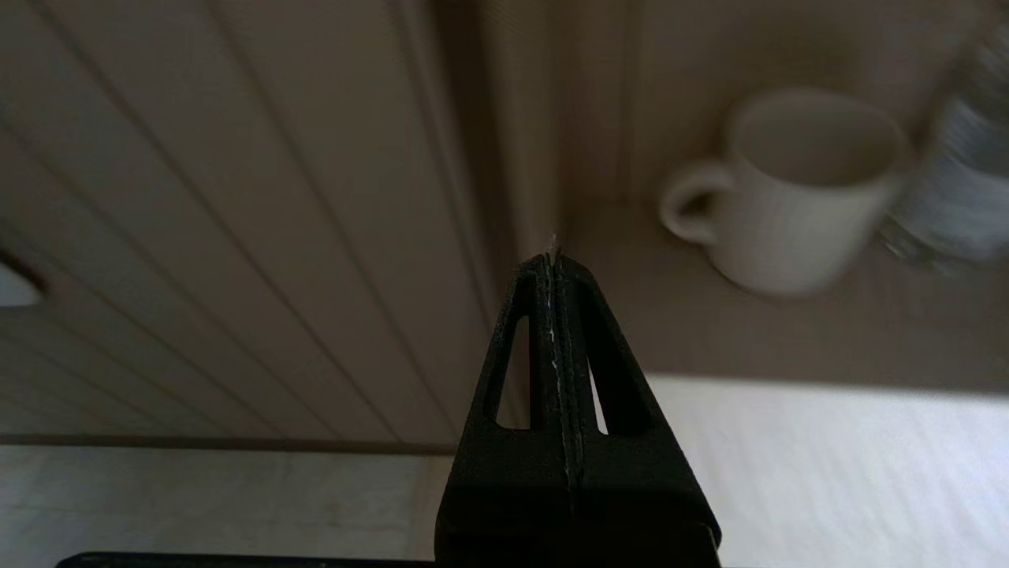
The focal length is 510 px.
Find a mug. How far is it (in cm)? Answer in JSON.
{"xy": [807, 147], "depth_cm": 32.6}
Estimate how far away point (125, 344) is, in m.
0.743
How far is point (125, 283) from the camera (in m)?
0.602
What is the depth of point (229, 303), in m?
0.615
